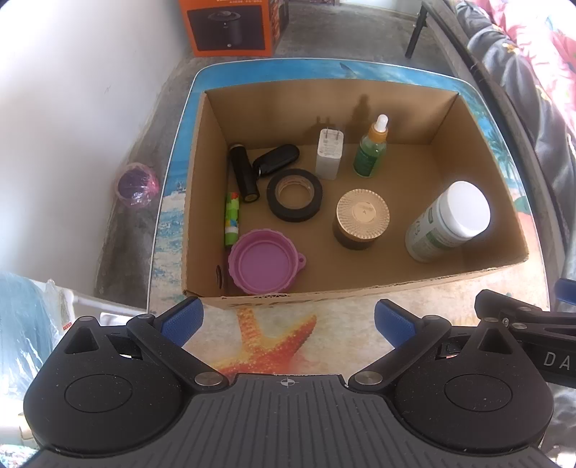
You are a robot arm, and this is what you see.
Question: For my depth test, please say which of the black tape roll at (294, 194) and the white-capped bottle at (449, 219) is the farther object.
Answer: The black tape roll.

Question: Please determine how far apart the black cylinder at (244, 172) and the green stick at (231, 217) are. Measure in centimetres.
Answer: 5.7 centimetres.

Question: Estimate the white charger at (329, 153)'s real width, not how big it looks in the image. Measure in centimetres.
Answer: 2.8 centimetres.

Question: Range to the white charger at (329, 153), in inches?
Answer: 11.1 inches.

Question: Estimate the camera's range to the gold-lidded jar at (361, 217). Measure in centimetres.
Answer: 26.0 centimetres.

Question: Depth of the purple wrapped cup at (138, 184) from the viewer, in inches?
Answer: 30.5 inches.

